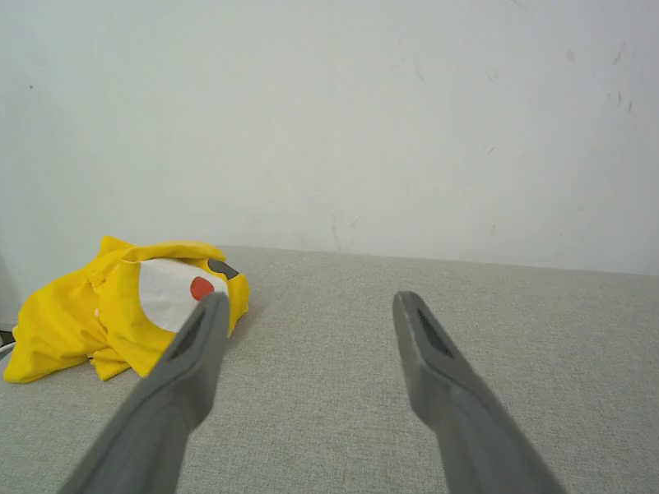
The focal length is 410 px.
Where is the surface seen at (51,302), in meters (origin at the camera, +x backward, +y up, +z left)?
(-0.357, -0.050, 0.250)

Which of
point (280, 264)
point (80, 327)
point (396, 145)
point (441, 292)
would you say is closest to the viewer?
point (80, 327)

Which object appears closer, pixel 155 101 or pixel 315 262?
pixel 315 262

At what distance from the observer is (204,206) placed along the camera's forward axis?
0.730 metres

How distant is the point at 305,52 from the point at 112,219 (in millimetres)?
477

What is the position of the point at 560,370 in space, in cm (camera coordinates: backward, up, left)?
(-32.2, -9.8, -18.3)

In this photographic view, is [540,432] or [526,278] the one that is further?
[526,278]

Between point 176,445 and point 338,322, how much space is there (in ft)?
1.032

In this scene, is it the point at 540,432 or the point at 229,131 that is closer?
the point at 540,432

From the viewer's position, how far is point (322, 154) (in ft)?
2.167

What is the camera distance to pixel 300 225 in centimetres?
72.0

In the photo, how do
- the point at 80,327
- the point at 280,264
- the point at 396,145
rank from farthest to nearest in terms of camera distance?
the point at 396,145
the point at 280,264
the point at 80,327

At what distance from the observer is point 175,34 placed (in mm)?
612

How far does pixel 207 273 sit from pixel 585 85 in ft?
1.870

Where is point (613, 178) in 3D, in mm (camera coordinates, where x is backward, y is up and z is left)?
(-613, 103, -429)

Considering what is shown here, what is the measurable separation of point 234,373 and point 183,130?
490 mm

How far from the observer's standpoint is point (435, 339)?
0.283 feet

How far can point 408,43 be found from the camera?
57.7 centimetres

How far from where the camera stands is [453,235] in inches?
27.06

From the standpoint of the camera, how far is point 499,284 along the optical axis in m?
0.461

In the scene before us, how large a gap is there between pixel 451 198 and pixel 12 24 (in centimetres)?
77.1

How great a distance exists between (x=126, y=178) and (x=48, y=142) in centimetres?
15.4

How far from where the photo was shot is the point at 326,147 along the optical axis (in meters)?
0.655
